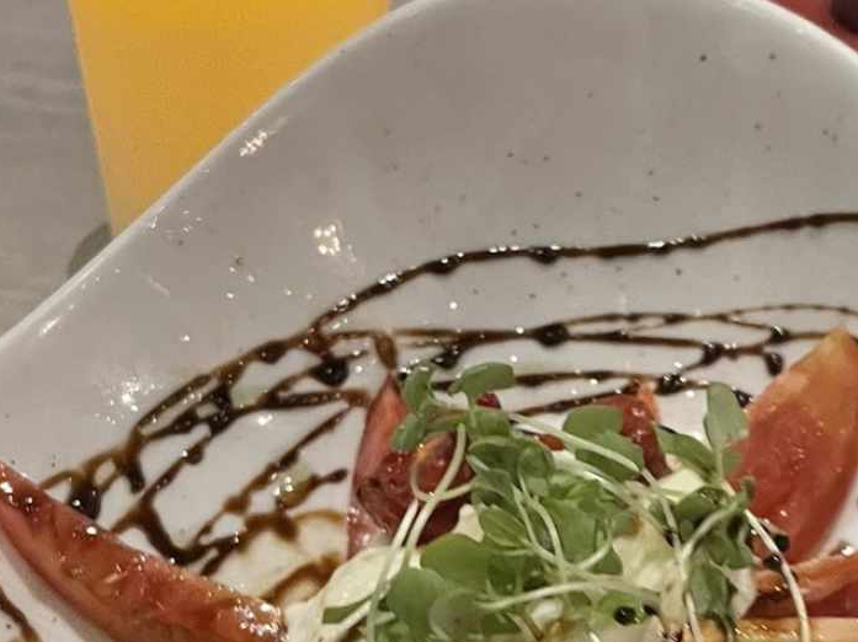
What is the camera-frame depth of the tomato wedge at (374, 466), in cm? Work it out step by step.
Opposite edges: (391, 377), (373, 543)
Physical size across the line of sight ~ 3.2 cm
Apparent size = sqrt((391 - 373)**2 + (543 - 377)**2) = 167 px
Focal length ~ 1650 px
Distance from the camera = focal length * physical size / apparent size = 1650 * 3.2 / 167 = 31.6 cm
